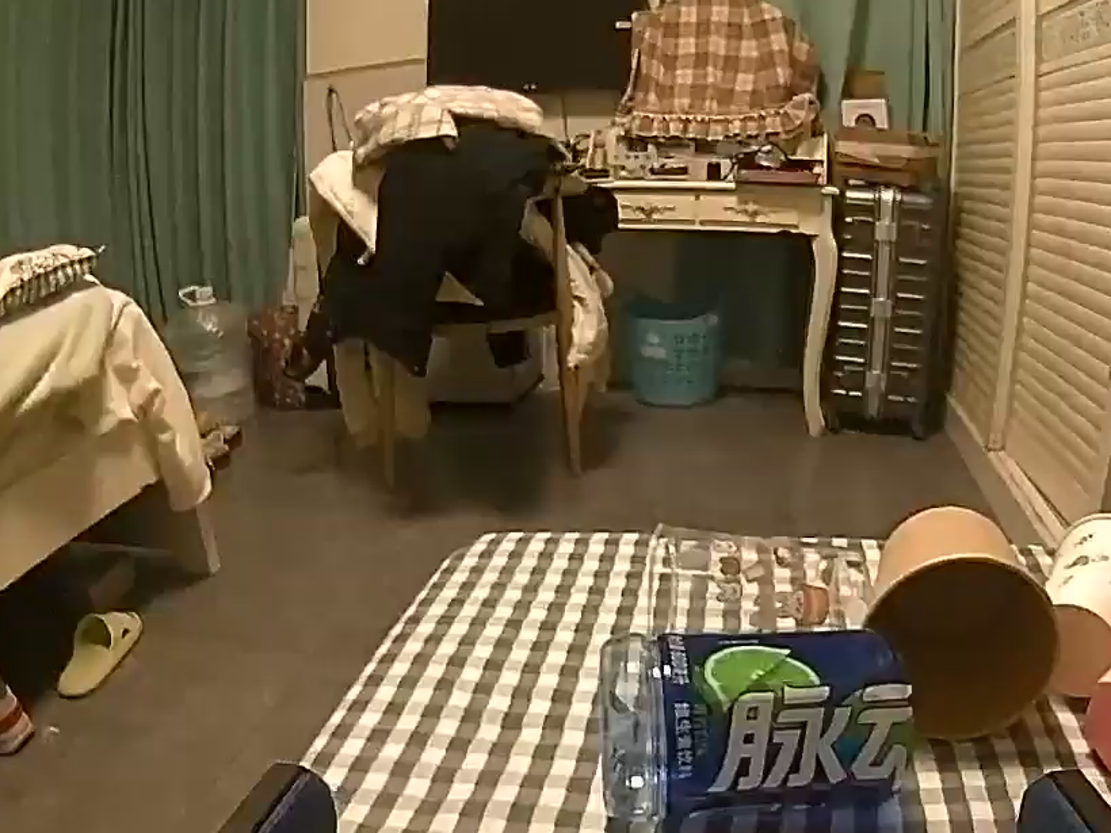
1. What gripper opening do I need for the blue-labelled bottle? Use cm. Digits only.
6.3
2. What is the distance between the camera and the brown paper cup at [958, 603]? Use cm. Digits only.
37.7
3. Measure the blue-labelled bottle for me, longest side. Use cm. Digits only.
10.9
